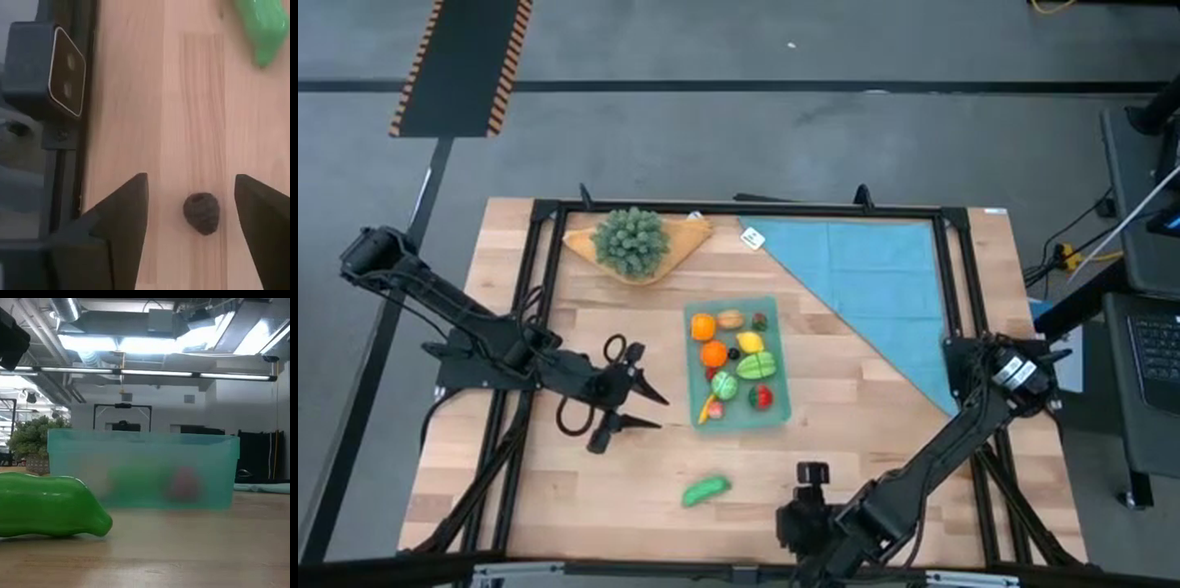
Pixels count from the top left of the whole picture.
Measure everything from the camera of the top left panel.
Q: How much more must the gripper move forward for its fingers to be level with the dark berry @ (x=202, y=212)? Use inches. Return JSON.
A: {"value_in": 1.4}
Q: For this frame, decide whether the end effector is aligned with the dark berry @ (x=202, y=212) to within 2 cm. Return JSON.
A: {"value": false}
